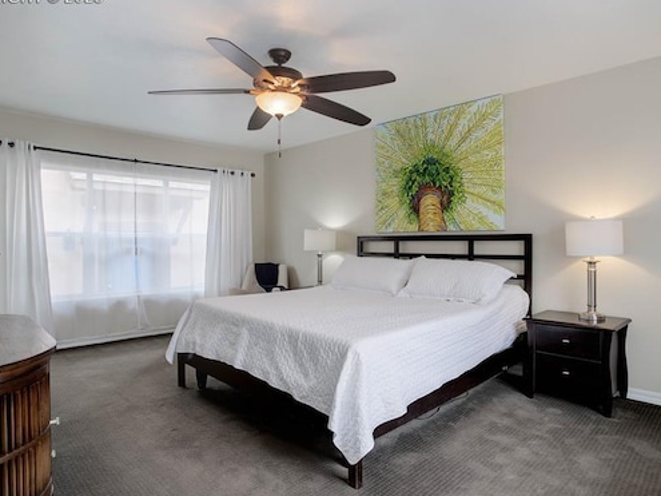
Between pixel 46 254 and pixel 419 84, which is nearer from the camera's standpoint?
pixel 419 84

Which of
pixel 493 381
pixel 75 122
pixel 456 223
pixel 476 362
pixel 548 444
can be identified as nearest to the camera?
pixel 548 444

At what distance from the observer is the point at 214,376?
10.1ft

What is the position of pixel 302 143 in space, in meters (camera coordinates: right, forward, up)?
(-0.36, 5.63, 1.41)

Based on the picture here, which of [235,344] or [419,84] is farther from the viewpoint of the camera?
[419,84]

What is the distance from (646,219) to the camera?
284 cm

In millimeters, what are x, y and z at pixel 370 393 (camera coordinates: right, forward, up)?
(203, 2028, -713)

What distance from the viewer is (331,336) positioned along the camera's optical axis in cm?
221

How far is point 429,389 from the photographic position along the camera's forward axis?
237cm

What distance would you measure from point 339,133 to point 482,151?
190 cm

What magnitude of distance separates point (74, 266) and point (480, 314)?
4.29m

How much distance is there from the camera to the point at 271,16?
2.41m

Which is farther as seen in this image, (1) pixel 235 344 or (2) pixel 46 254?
(2) pixel 46 254

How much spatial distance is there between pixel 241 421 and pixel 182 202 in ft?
11.4

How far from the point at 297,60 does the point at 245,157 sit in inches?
131

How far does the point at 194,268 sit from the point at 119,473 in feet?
11.8

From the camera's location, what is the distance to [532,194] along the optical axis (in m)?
3.47

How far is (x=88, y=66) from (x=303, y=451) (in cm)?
311

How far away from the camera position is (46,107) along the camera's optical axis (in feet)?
14.0

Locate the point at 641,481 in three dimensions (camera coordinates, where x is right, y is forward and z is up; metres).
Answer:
(1.55, 1.94, -1.16)

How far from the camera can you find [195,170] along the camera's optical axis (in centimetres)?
558

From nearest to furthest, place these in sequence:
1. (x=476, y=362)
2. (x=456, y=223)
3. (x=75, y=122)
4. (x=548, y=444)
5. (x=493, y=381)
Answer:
(x=548, y=444) < (x=476, y=362) < (x=493, y=381) < (x=456, y=223) < (x=75, y=122)

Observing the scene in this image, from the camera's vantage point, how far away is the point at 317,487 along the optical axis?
204cm
